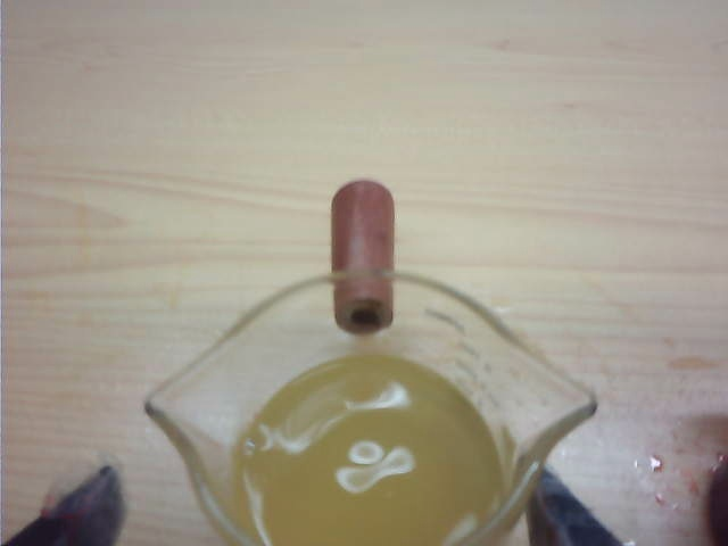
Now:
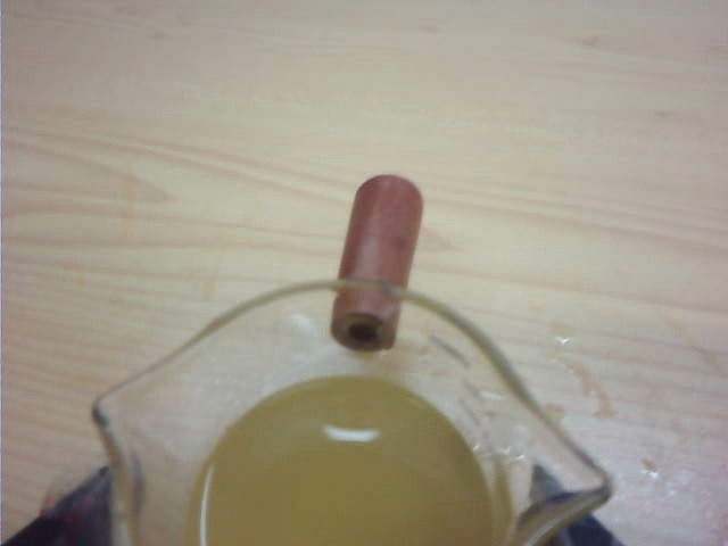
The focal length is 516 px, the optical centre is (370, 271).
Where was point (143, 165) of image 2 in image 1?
[94, 193]
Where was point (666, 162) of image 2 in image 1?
[577, 148]
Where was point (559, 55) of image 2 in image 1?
[475, 61]
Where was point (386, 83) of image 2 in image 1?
[321, 98]
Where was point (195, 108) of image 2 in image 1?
[138, 135]
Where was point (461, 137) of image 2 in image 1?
[395, 141]
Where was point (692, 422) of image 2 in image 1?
[617, 364]
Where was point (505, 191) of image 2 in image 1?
[440, 186]
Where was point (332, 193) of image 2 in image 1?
[282, 203]
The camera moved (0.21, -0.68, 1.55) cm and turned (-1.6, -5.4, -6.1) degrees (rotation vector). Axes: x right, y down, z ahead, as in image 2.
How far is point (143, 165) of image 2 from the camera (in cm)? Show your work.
Match in image 1: (94, 193)
Lens distortion: small
Corrected for the turn = (94, 193) rotated by (1.6, 5.4, 6.1) degrees = (162, 157)
Disparity in x = 162 - 143 = 19 px
Pixels from centre = 162 - 370 = -208 px
Depth = (focal length * move right - pixels from centre * move ahead) / disparity = (516 * 0.21 - (-208) * 1.55) / 19 = (108.36 - (-322.4)) / 19 = 430.76 / 19 = 22.7 cm
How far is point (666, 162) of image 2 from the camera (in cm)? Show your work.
Match in image 1: (577, 148)
Lens distortion: small
Corrected for the turn = (577, 148) rotated by (1.6, 5.4, 6.1) degrees = (651, 153)
Disparity in x = 651 - 666 = -15 px
Pixels from centre = 651 - 370 = 281 px
Depth = (focal length * move right - pixels from centre * move ahead) / disparity = (516 * 0.21 - 281 * 1.55) / (-15) = (108.36 - 435.55) / (-15) = -327.19 / (-15) = 21.8 cm
